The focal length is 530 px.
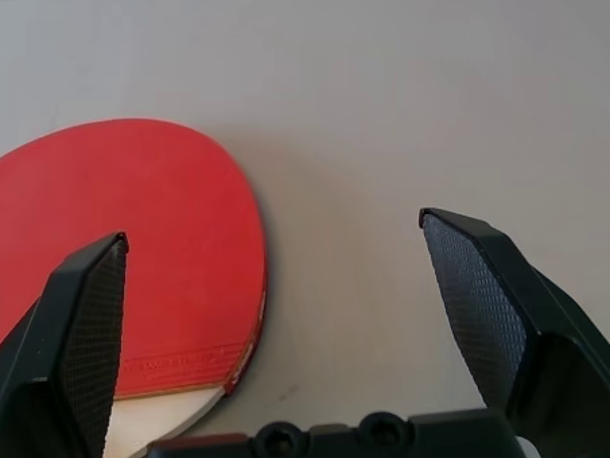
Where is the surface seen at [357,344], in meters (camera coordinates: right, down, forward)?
(0.019, 0.042, 0.198)

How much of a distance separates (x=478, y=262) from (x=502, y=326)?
0.01 m

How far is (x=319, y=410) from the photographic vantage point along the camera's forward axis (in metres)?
0.19

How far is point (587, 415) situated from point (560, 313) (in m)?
0.02

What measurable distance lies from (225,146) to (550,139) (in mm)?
154

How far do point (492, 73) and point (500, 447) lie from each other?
0.25 m

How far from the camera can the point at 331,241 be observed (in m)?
0.22

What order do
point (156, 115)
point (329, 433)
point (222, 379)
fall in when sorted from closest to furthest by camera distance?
point (329, 433) → point (222, 379) → point (156, 115)

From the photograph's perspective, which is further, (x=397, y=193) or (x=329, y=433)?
(x=397, y=193)

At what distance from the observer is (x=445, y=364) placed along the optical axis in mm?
194

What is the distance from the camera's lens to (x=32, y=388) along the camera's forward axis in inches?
3.09

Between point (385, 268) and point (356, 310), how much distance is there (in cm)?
2.2

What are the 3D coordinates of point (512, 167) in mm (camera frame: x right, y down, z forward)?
(94, -28, 244)

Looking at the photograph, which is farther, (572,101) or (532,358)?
(572,101)

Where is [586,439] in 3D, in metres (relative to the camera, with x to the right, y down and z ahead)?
(0.042, 0.032, 0.083)

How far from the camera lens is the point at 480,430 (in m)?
0.07

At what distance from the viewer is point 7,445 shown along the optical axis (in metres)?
0.07

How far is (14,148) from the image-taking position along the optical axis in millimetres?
247

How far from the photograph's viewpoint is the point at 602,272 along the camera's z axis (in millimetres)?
215

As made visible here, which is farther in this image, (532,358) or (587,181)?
(587,181)

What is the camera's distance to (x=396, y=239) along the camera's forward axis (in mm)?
223

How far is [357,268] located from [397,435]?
0.15 m

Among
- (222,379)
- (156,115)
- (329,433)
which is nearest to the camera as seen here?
(329,433)
